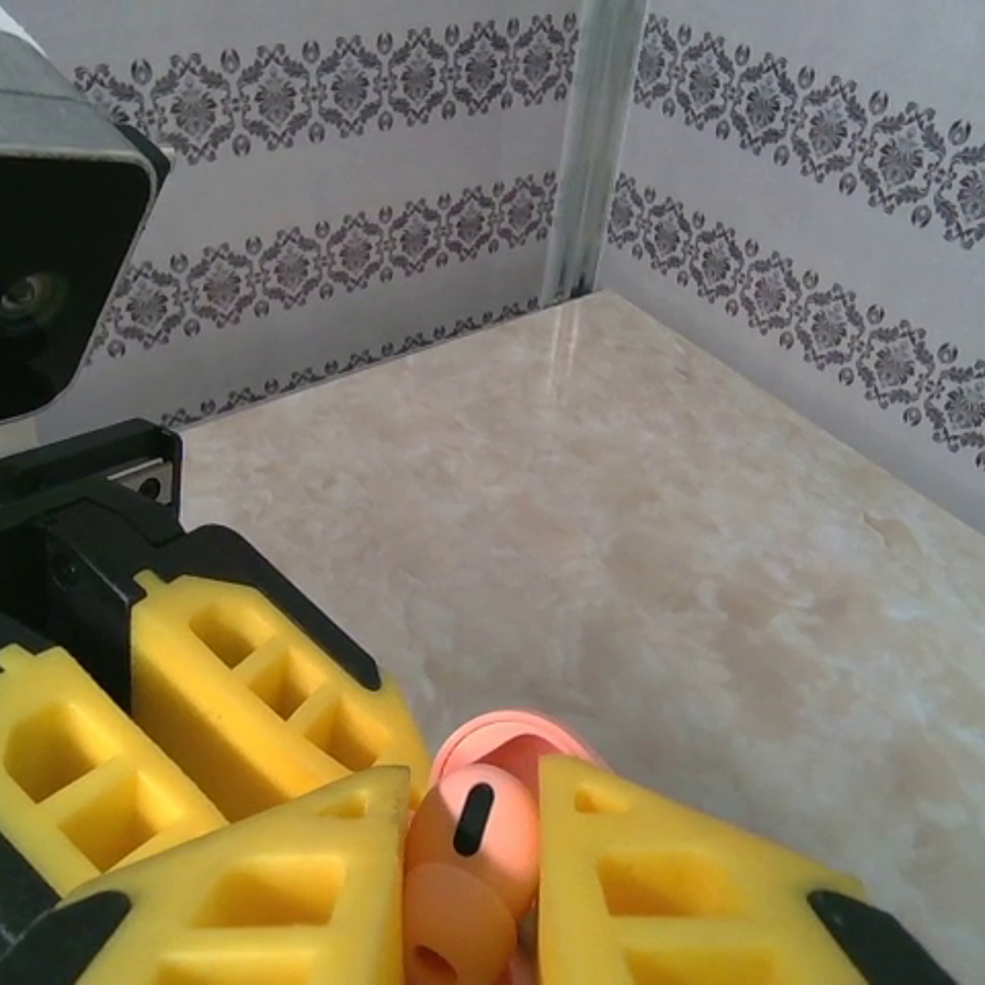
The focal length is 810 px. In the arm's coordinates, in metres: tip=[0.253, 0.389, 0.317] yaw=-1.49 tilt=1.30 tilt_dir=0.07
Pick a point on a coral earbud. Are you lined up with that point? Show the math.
Coral earbud: pixel (491, 807)
Spot straight below the gripper: (471, 806)
Error right in the picture: about 0.002 m
Error up in the picture: about -0.004 m
Picture right, in the arm's axes = (cos(yaw), sin(yaw)) = (cos(-1.49), sin(-1.49)) = (0.081, -0.997)
Picture up, in the arm's axes = (-sin(yaw), cos(yaw)) = (0.997, 0.081)
Move = error right * picture right + error up * picture up = 0.002 * (0.081, -0.997) + (-0.004) * (0.997, 0.081) = (-0.004, -0.002) m
Goal = tip + move = (0.253, 0.389) + (-0.004, -0.002) = (0.249, 0.387) m
Distance to move = sqrt((-0.004)^2 + (-0.002)^2) = 0.004 m
Lined up (within 0.02 m)? 0.004 < 0.02, so yes
